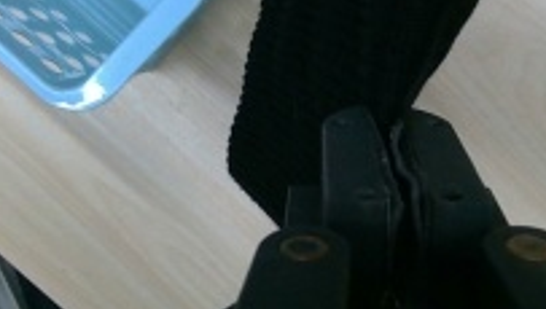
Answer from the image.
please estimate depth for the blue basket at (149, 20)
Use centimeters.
Approximately 21cm.
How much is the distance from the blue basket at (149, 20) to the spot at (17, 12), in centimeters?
approx 7cm
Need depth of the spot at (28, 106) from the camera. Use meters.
Somewhere near 0.31m.
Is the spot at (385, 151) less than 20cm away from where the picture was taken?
Yes
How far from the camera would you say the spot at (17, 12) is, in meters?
Roughly 0.24m.
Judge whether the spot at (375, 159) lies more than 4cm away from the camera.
Yes
